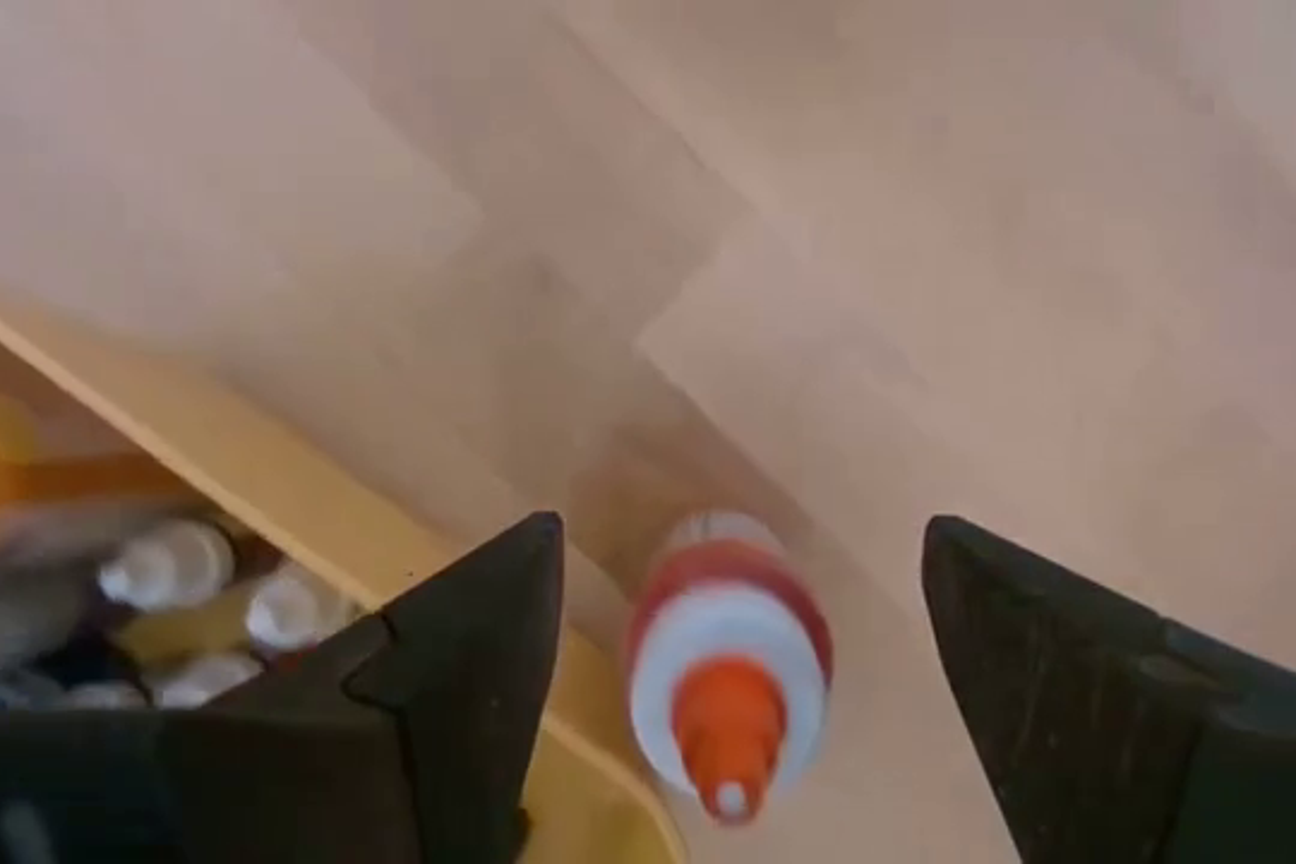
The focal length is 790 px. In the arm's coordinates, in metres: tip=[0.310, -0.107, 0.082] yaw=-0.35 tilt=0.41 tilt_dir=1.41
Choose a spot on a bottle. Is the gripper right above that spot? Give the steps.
Bottle: pixel (726, 634)
Where the gripper would land: (753, 551)
Gap right in the image: about -0.004 m
Gap up in the image: about -0.010 m
Image right, in the arm's axes = (cos(yaw), sin(yaw)) = (cos(-0.35), sin(-0.35)) = (0.939, -0.343)
Image up, in the arm's axes = (-sin(yaw), cos(yaw)) = (0.343, 0.939)
Move = gap right * image right + gap up * image up = -0.004 * (0.939, -0.343) + (-0.010) * (0.343, 0.939) = (-0.007, -0.008) m
Goal = tip + move = (0.310, -0.107) + (-0.007, -0.008) = (0.303, -0.115) m
Length of the move = sqrt((-0.007)^2 + (-0.008)^2) = 0.011 m
Lined up (within 0.02 m)? 0.011 < 0.02, so yes
